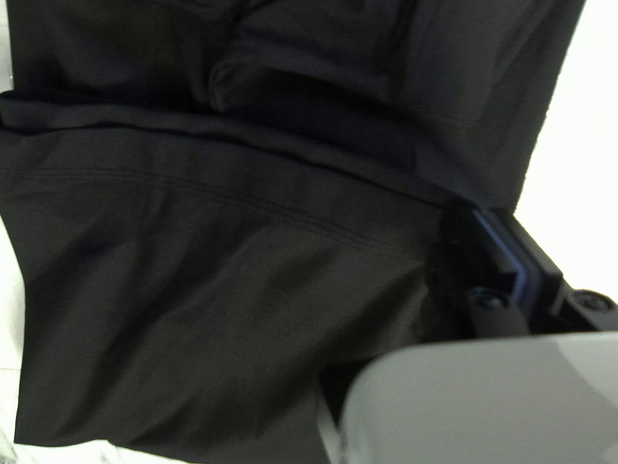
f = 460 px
The t-shirt near (x=215, y=249) to the surface at (x=200, y=299), how far?
1. 2.8 centimeters 2. 1.3 centimeters 3. 5.8 centimeters 4. 0.6 centimeters

1.

The surface at (x=371, y=368) to the surface at (x=534, y=220), how far?
1. 33.5 centimeters 2. 8.8 centimeters 3. 17.2 centimeters

3.

The surface at (x=21, y=238) to the surface at (x=486, y=222), how far?
1. 89.9 centimeters 2. 34.4 centimeters 3. 21.3 centimeters 4. 55.6 centimeters

3.

The surface at (x=595, y=40) to the surface at (x=247, y=375), how far?
1. 5.4 centimeters 2. 2.7 centimeters 3. 10.7 centimeters 4. 21.2 centimeters

4.

From where the camera is, is the t-shirt near (x=215, y=249) the more distant one compared to the surface at (x=371, y=368)?
1. No 2. Yes

2.

What is the depth value of the surface at (x=595, y=40)?
1. 36.8 centimeters 2. 19.2 centimeters 3. 10.0 centimeters

2.

